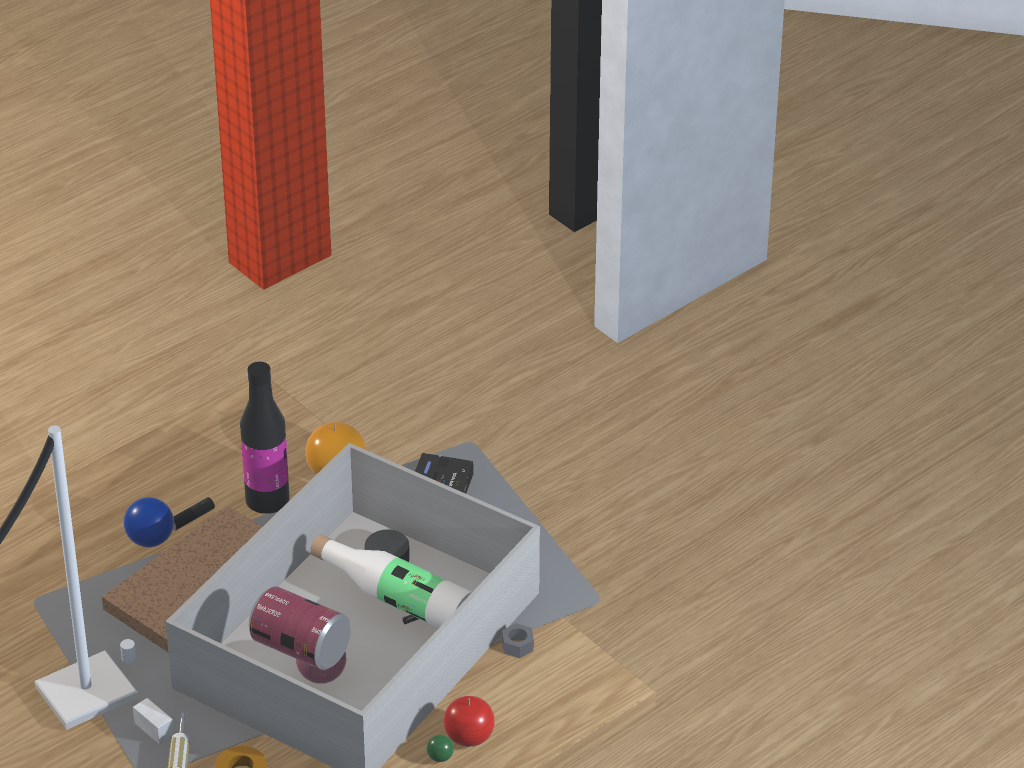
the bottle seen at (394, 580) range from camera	4.05 metres
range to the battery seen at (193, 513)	4.23 metres
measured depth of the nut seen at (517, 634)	4.06 metres
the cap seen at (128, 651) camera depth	4.02 metres
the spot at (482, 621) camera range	4.01 metres
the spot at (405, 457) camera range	5.25 metres
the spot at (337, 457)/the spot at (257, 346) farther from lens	the spot at (257, 346)
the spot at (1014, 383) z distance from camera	5.40 metres
